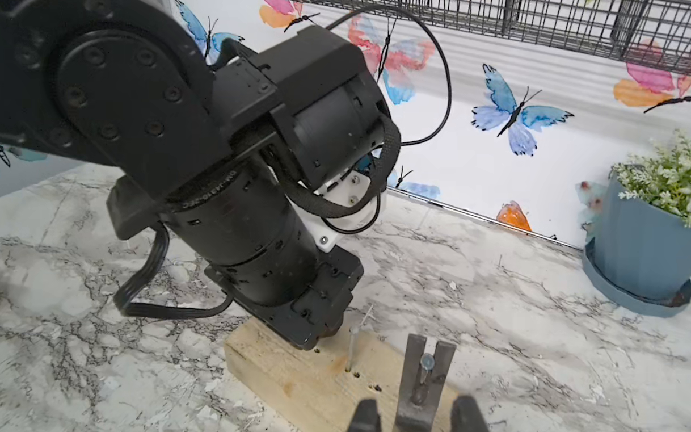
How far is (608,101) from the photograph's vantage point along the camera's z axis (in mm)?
451

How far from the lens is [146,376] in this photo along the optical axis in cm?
36.9

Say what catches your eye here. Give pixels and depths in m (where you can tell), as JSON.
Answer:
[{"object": "nail", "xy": [427, 364]}, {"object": "wooden block", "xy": [294, 381], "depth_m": 0.307}]

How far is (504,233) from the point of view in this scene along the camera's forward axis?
1.770 ft

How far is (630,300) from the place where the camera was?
16.31 inches

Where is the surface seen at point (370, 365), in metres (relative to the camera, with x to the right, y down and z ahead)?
(0.023, 0.115, 0.322)

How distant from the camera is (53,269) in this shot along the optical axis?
1.556 ft

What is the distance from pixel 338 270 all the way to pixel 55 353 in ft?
0.943

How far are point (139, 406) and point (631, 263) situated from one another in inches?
20.44

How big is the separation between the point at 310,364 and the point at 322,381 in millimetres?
17

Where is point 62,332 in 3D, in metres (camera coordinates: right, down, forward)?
(-0.259, 0.100, 0.408)

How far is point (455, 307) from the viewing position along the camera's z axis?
42.8 cm

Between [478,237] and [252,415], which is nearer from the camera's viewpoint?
[252,415]

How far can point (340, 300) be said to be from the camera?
10.64 inches

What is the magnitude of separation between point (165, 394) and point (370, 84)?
0.988 feet

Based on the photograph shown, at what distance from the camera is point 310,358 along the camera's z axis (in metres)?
0.322

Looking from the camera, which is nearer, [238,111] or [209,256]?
[238,111]

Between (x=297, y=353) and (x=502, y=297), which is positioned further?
(x=502, y=297)
